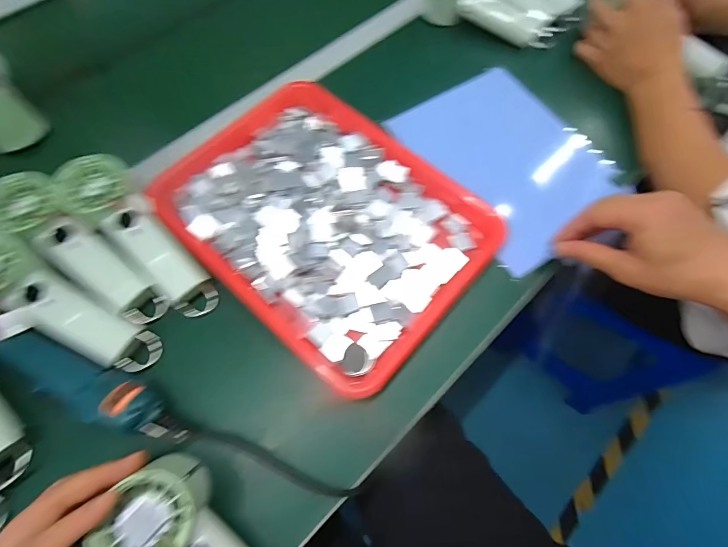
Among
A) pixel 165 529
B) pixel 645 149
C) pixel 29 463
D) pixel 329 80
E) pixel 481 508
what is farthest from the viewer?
pixel 329 80

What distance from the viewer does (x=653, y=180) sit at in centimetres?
42.4

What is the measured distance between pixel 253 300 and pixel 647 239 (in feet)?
1.143

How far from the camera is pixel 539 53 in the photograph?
1.698ft

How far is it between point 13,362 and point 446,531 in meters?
0.529

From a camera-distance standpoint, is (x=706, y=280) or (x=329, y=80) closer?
(x=706, y=280)

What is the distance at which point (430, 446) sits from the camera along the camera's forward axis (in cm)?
52.4

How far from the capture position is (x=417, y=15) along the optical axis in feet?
1.748

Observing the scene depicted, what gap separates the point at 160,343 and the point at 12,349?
0.114 meters

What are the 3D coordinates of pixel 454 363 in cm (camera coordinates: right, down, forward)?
(8.9, 8.8, 34.3)

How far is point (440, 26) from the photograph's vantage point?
53.5 cm

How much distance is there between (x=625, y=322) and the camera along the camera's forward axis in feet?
2.166

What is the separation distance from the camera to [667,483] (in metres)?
0.480

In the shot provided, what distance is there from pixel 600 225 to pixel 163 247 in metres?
0.419

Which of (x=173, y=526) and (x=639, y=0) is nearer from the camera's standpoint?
(x=173, y=526)

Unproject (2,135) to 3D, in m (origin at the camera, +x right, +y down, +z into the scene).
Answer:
(-0.450, -0.171, 0.437)

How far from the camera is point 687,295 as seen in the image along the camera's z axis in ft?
0.919

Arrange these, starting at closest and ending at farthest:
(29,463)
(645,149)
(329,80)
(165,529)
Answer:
1. (165,529)
2. (29,463)
3. (645,149)
4. (329,80)

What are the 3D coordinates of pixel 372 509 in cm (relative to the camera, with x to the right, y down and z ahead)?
(1.1, 32.2, 47.9)

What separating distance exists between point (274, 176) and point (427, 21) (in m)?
0.357

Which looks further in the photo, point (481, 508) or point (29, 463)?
point (481, 508)

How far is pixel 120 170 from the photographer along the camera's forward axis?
365 mm

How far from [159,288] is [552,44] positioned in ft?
2.016
